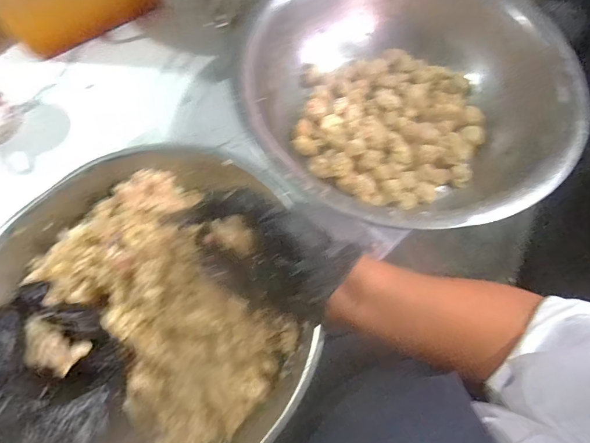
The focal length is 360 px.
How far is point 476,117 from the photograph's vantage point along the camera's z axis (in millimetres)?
491

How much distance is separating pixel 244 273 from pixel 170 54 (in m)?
0.44

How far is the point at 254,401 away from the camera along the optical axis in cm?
34.9

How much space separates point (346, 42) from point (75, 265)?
0.47 meters

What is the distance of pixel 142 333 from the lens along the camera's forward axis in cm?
35.9

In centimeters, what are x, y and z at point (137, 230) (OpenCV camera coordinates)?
(-15.8, 0.8, 37.9)

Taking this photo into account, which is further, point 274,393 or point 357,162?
point 357,162

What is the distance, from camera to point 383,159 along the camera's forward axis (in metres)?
0.49

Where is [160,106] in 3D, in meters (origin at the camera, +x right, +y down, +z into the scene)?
(-0.206, -0.177, 0.562)

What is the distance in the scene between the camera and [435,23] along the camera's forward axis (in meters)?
0.51

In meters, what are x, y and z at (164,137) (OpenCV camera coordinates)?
(-0.194, -0.125, 0.547)

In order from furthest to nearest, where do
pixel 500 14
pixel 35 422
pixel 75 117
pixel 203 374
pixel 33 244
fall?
pixel 75 117 → pixel 500 14 → pixel 33 244 → pixel 203 374 → pixel 35 422

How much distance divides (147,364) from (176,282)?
0.08 metres

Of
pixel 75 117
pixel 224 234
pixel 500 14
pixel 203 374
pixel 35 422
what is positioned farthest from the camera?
pixel 75 117

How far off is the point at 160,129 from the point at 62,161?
14.0 cm

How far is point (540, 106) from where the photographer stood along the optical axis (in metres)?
0.45

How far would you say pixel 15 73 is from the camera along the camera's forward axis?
56.2 centimetres

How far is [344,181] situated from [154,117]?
1.016 ft

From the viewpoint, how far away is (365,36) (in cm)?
54.9

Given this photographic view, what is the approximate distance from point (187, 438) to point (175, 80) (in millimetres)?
481

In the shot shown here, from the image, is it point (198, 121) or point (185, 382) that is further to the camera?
point (198, 121)

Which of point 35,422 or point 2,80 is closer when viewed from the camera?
point 35,422

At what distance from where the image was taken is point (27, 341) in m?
0.27
